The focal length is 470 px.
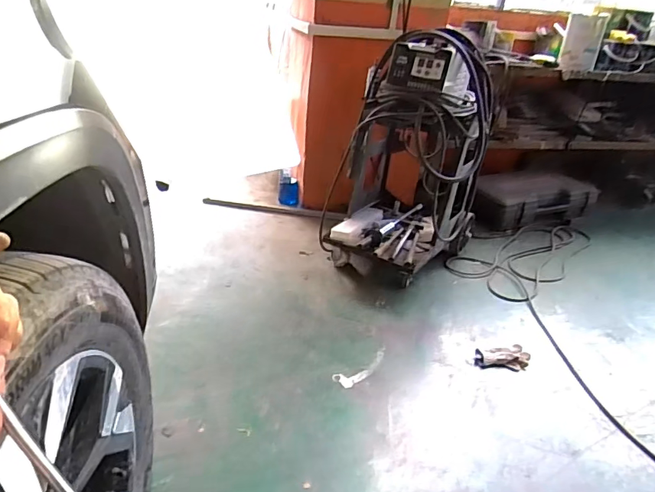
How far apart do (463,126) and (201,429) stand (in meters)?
1.30

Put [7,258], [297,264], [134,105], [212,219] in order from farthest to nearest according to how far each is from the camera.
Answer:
[134,105] > [212,219] > [297,264] > [7,258]

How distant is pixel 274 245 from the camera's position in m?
2.01

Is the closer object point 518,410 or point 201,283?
point 518,410

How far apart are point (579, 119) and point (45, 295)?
109.07 inches

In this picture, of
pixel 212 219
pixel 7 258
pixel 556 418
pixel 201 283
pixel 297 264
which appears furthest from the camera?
pixel 212 219

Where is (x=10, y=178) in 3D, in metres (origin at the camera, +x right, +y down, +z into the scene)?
(-0.249, -0.053, 0.362)

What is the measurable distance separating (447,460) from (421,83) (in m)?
1.19

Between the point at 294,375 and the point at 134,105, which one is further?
the point at 134,105

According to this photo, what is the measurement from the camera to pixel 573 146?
2592 mm

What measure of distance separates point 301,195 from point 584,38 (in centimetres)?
151.0

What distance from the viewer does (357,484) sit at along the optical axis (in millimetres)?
1093

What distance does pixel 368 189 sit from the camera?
2142 millimetres

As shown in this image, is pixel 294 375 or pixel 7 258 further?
pixel 294 375

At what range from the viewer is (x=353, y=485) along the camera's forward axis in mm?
1092

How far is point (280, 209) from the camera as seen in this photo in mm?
2336

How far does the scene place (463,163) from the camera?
5.865ft

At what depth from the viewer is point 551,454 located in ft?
4.00

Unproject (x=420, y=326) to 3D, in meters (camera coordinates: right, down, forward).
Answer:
(0.322, 0.279, 1.647)

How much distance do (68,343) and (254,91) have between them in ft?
8.08

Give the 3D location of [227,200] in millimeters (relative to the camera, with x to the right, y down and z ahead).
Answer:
(-514, -232, 2404)

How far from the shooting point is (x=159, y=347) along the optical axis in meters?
1.41

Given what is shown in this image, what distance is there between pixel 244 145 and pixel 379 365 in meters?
1.74
